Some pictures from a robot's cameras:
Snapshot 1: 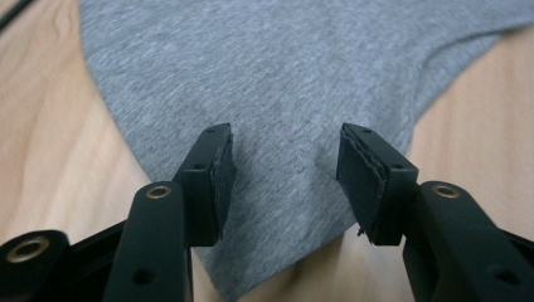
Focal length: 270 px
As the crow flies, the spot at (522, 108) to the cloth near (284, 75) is 4 in.
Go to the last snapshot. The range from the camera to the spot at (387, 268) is 4 in.
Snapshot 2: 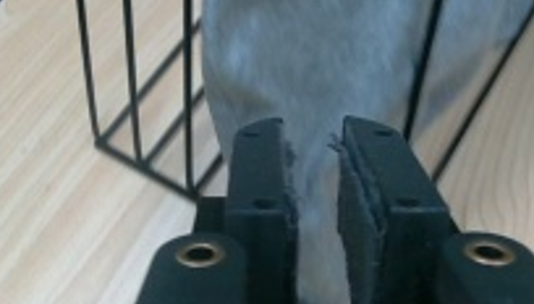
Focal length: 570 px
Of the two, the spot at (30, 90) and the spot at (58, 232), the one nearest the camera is the spot at (58, 232).
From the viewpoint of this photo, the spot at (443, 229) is 3 in away.
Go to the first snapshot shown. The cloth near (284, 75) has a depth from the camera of 5 in.
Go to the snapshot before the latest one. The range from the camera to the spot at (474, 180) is 4 in.
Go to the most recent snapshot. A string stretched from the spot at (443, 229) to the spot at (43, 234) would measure 9 in.
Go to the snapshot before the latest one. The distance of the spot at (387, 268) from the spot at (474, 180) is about 2 in.
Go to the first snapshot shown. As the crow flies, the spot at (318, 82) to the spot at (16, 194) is 5 in.
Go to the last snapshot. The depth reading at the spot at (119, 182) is 11 in.
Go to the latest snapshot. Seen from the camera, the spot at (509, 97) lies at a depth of 10 in.
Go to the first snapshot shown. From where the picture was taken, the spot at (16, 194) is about 4 in away.
